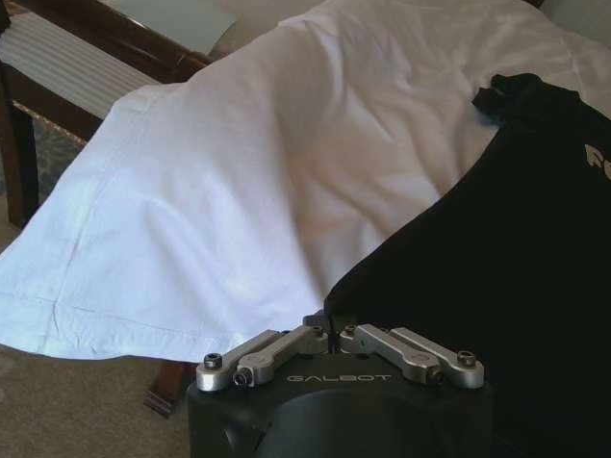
pixel (482,57) observed depth	72.0 cm.
pixel (534,38) depth (from camera)	99.3 cm.
pixel (577,123) z distance from camera	52.9 cm.
pixel (533,34) distance from pixel (482,57)	45.0 cm.
